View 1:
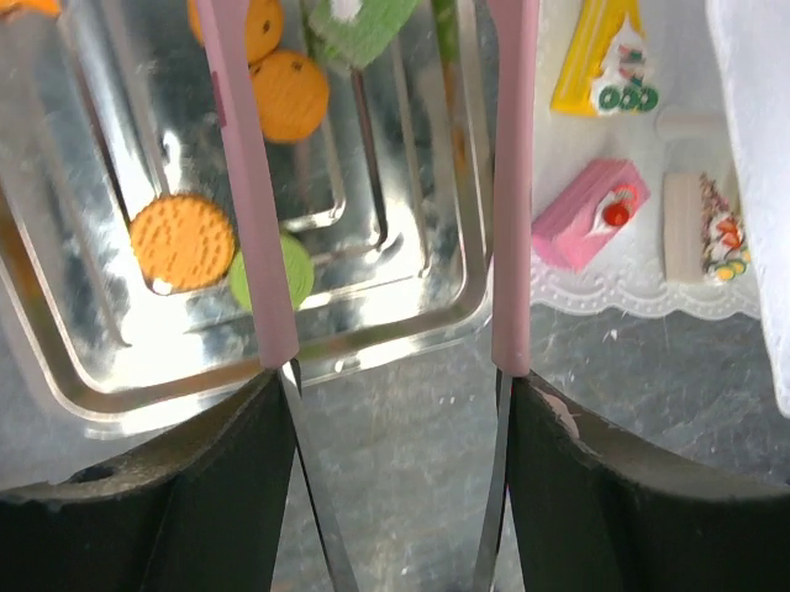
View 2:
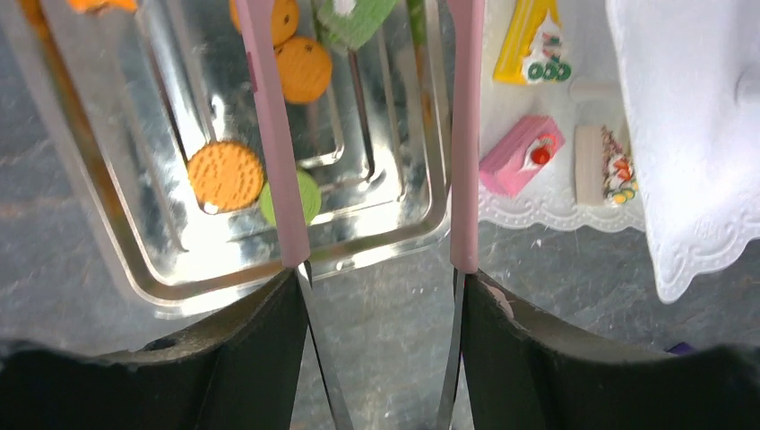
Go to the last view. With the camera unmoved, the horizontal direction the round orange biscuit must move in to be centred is right.
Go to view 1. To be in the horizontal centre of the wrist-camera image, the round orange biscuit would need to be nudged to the right.
